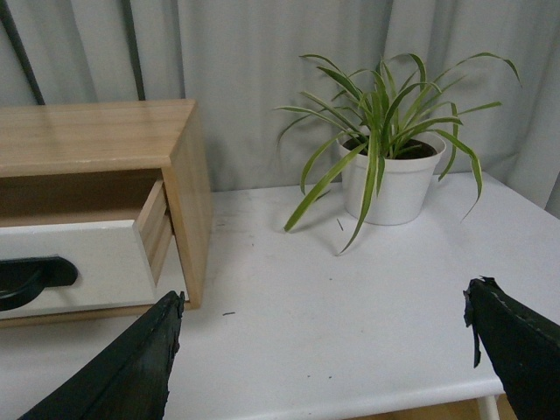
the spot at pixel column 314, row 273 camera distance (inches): 20.0
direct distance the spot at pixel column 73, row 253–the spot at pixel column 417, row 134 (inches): 21.8
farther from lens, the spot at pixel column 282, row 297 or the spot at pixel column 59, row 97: spot at pixel column 59, row 97
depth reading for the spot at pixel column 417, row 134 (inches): 24.0
